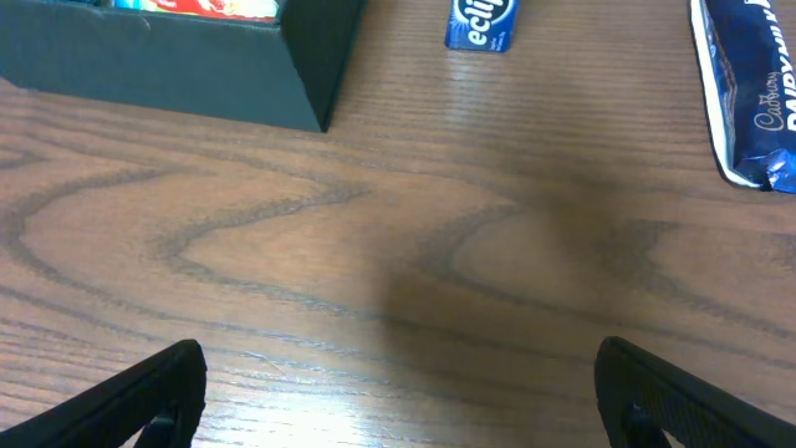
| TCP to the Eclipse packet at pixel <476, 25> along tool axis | 18.2 cm |
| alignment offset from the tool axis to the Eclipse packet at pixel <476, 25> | 4.6 cm right, 7.8 cm up |
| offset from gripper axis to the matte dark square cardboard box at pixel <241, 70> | 7.3 cm left, 5.8 cm up |
